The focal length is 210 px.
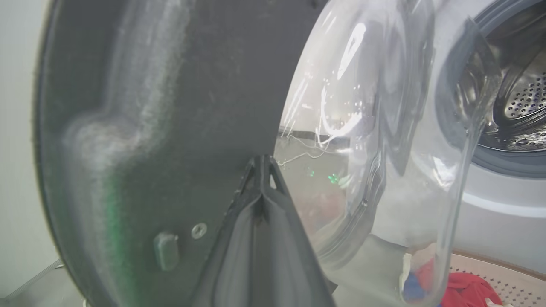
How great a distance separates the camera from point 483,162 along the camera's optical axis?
15.69 inches

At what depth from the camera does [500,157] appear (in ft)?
1.258

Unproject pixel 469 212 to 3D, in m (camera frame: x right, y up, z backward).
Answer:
(0.432, -0.139, -0.436)

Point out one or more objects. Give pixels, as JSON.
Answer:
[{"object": "washing machine door", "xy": [170, 85]}]

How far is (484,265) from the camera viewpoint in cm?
41.3

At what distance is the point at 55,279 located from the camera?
678 mm

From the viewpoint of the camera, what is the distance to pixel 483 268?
1.368ft

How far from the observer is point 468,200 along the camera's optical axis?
0.430 m

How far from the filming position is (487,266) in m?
0.410

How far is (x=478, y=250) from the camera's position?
1.527 ft
